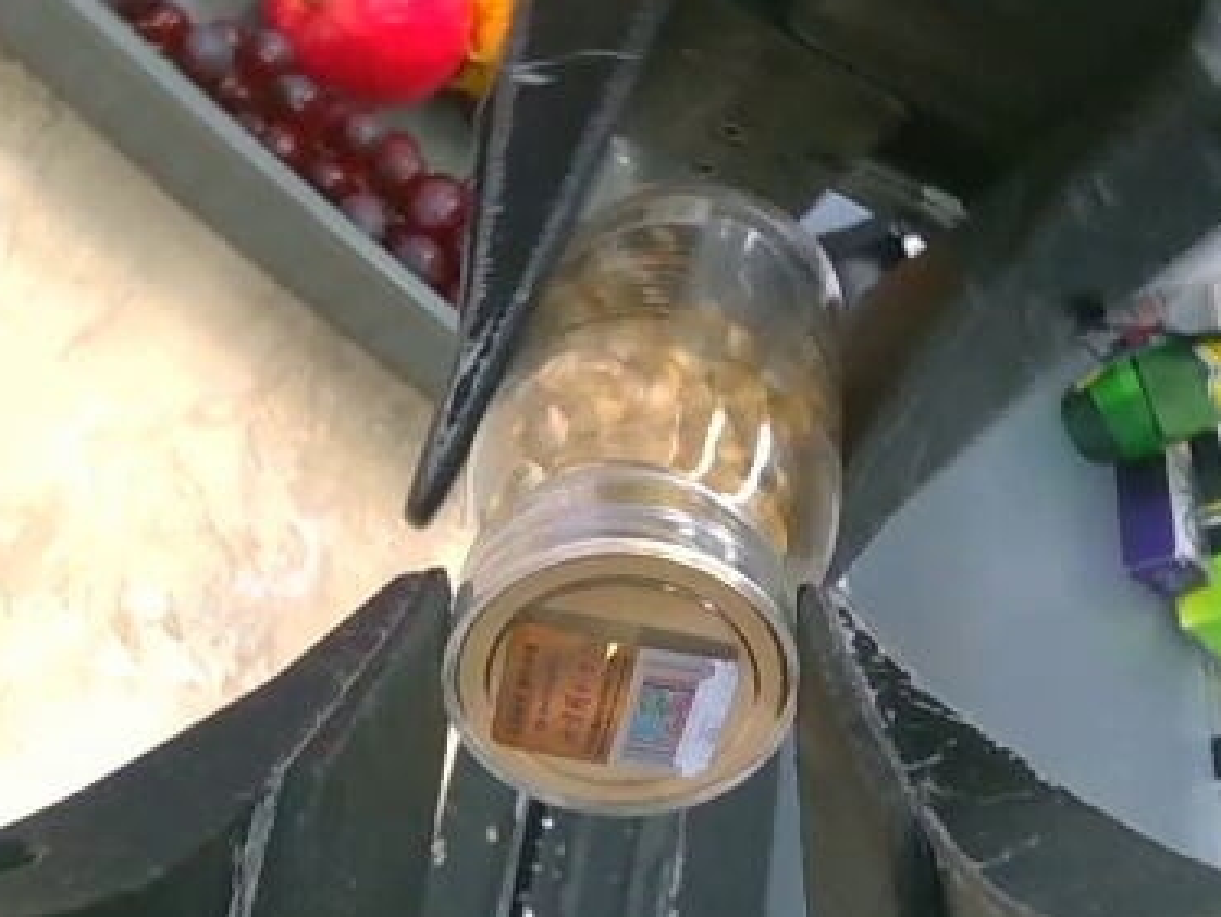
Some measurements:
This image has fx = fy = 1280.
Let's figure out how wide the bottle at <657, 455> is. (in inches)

2.0 inches wide.

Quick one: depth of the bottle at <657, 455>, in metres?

Somewhere near 0.154 metres.

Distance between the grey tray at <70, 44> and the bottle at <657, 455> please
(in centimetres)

Somewhere around 34.5 centimetres.

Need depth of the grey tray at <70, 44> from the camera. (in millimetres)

The grey tray at <70, 44> sits about 409 millimetres away.

